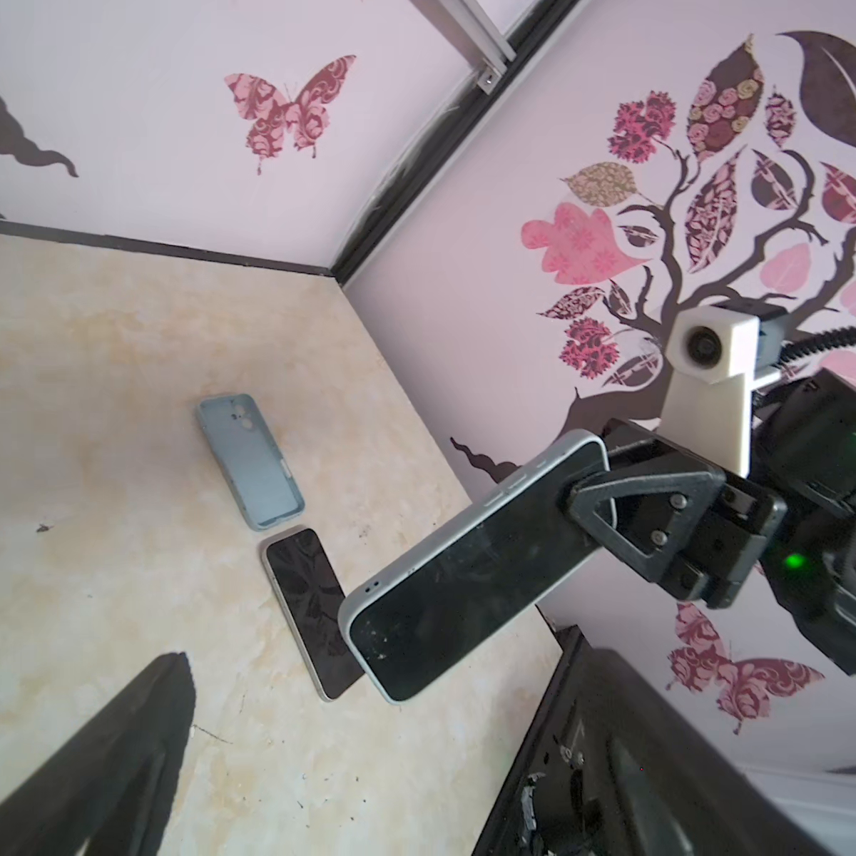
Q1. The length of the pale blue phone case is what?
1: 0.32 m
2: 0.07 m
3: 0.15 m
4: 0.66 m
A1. 3

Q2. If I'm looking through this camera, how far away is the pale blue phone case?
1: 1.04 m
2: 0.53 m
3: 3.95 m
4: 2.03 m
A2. 2

